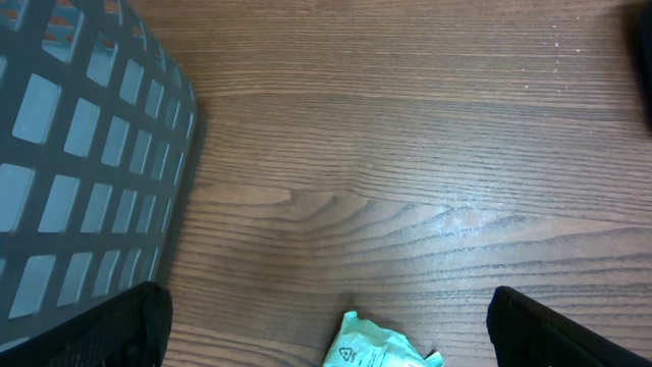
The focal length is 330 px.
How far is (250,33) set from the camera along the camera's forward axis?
0.316 m

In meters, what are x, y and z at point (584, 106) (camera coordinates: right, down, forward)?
(0.208, -0.063, 0.264)

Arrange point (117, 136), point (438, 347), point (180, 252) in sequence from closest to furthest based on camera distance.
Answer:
point (117, 136)
point (438, 347)
point (180, 252)

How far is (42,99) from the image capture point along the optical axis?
13.3 cm

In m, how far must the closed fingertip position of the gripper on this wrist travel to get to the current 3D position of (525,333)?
0.051

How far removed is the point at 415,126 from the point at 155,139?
198mm

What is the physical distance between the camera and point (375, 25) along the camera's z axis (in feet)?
0.985

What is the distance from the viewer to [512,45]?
11.04 inches

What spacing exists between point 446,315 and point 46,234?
0.827ft

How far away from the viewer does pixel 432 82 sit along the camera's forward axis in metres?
0.284

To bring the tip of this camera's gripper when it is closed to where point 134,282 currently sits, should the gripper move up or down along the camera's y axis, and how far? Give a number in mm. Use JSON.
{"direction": "down", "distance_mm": 32}

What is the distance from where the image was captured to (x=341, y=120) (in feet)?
0.947

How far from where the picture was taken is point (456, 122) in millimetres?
275

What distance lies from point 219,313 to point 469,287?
20.1 centimetres

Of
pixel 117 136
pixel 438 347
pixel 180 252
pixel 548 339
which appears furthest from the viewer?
pixel 180 252

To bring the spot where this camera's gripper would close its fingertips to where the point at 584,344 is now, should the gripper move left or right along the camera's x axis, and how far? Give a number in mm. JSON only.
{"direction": "right", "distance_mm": 50}

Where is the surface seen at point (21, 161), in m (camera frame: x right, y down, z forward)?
(-0.120, -0.009, 0.129)

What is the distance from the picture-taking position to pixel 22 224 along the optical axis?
134mm

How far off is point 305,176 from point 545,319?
22.5cm

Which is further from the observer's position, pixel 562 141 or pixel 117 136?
pixel 562 141

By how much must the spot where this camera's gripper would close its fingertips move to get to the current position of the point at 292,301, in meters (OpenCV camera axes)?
(-0.026, 0.061, 0.172)

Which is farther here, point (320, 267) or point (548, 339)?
point (320, 267)

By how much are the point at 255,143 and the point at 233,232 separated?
0.265 feet

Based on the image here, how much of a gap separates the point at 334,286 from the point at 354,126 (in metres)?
0.134

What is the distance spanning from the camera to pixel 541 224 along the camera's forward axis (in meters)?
0.253

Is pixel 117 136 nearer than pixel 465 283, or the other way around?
pixel 117 136

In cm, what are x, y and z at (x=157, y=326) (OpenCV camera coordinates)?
(-4.8, 4.0, 9.2)
